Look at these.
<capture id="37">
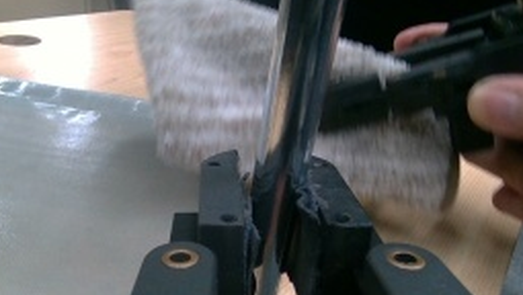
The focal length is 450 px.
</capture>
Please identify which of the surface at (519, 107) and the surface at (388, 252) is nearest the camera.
the surface at (388, 252)
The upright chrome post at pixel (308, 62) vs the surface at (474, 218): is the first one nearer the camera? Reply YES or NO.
YES
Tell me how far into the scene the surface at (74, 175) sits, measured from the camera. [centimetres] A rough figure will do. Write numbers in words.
twenty-seven centimetres
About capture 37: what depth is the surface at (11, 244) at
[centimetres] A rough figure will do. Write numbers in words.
twenty centimetres
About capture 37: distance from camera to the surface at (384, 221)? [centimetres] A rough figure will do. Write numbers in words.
twenty-seven centimetres
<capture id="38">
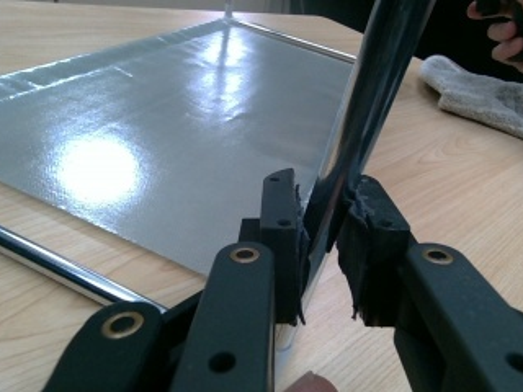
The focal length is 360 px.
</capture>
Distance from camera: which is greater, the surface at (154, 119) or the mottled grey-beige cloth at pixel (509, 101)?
the mottled grey-beige cloth at pixel (509, 101)
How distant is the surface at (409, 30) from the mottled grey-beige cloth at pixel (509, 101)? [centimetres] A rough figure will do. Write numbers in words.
forty-three centimetres
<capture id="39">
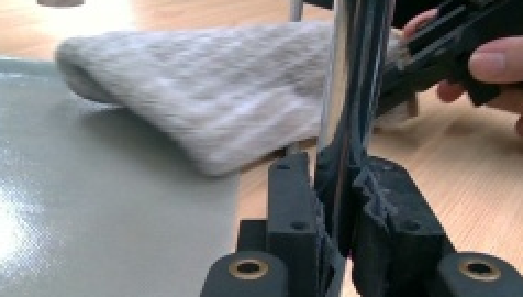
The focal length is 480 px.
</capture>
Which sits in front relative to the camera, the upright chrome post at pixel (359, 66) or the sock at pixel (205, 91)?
the upright chrome post
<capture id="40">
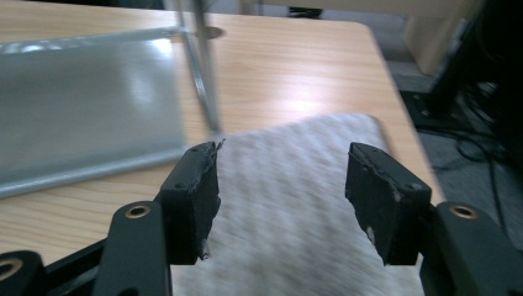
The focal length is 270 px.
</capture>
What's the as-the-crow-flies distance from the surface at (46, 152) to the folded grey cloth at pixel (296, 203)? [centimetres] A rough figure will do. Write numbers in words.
twenty-one centimetres
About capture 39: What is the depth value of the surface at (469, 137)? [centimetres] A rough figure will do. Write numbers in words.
thirty-four centimetres
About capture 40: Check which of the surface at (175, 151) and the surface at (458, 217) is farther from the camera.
the surface at (175, 151)
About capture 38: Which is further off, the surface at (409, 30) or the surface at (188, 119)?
the surface at (188, 119)
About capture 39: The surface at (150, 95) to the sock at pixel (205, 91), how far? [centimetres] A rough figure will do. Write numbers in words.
three centimetres
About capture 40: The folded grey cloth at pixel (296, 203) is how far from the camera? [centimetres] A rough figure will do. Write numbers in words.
eighteen centimetres
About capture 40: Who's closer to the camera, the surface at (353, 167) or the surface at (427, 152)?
the surface at (353, 167)
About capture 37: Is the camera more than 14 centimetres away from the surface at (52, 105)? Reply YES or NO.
YES
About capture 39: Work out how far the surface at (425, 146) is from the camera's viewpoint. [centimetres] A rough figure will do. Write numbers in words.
thirty-two centimetres
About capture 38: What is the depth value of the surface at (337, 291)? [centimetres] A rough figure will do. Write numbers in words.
eighteen centimetres
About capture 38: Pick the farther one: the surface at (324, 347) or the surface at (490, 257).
the surface at (490, 257)
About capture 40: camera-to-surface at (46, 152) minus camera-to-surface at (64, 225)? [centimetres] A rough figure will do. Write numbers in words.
five centimetres
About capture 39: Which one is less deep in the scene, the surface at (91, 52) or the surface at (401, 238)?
the surface at (401, 238)
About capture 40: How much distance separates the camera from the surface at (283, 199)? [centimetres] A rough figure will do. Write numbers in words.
eighteen centimetres
